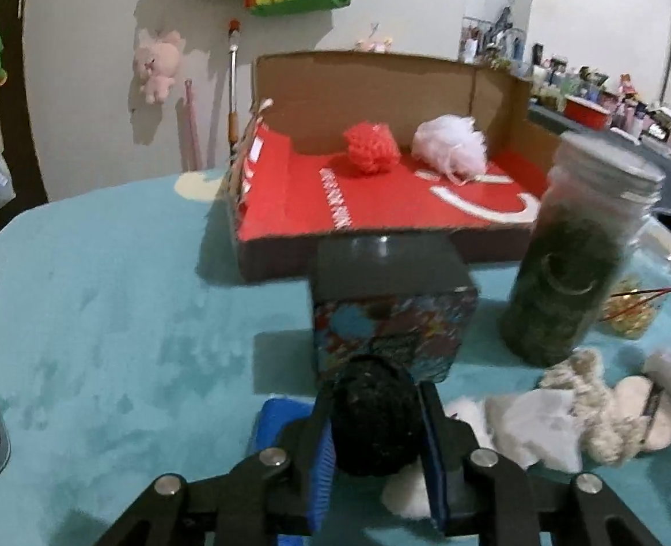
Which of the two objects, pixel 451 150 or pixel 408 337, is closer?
pixel 408 337

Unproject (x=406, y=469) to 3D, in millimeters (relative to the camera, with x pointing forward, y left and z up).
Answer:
(110, -24, -70)

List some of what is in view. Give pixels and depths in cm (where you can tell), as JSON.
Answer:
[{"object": "red mesh puff", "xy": [371, 147]}, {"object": "teal-covered desk", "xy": [88, 317], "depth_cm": 20.9}, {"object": "black yarn ball", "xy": [374, 421], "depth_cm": 9.0}, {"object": "cardboard box", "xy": [376, 214], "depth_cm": 30.8}, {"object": "blue cloth", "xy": [279, 421]}, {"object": "white mesh puff", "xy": [451, 145]}]

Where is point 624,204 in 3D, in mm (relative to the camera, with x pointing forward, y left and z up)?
(112, -122, 33)

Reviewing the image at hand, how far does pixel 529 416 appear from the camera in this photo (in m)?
0.132

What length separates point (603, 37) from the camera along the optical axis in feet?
3.288

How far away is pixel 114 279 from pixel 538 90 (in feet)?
4.572

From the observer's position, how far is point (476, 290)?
0.133m

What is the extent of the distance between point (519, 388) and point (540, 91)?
1.298 m

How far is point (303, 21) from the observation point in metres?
0.995

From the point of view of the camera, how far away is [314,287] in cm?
13.3

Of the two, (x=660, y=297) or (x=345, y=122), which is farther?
(x=345, y=122)

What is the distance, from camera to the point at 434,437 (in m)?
0.078

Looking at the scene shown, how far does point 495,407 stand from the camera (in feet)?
0.465

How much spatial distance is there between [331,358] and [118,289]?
18.9cm

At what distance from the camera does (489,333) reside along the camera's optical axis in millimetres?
200

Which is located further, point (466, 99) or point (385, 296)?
point (466, 99)

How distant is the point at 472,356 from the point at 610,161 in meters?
0.129
